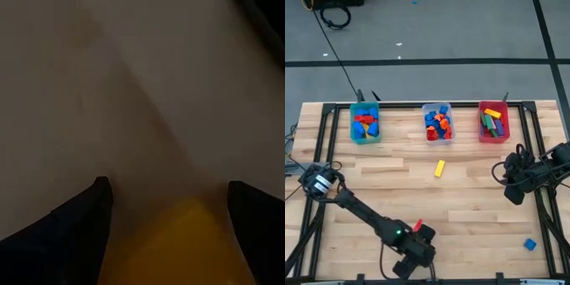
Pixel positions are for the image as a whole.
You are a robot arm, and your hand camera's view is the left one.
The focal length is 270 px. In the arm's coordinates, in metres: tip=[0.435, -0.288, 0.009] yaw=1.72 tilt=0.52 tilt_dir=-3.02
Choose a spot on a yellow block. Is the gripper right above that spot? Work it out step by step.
Yellow block: at (172, 244)
Where the gripper would land: (174, 194)
Offset right in the image: about -0.001 m
Offset up in the image: about -0.019 m
Image right, in the arm's axes = (cos(yaw), sin(yaw)) = (cos(1.72), sin(1.72)) = (-0.149, 0.989)
Image up, in the arm's axes = (-sin(yaw), cos(yaw)) = (-0.989, -0.149)
Move = offset right * image right + offset up * image up = -0.001 * (-0.149, 0.989) + (-0.019) * (-0.989, -0.149) = (0.019, 0.002) m
Target = tip + move = (0.435, -0.288) + (0.019, 0.002) = (0.454, -0.286) m
Distance to move = sqrt(0.019^2 + 0.002^2) = 0.019 m
Lined up (within 0.02 m)? 0.019 < 0.02, so yes
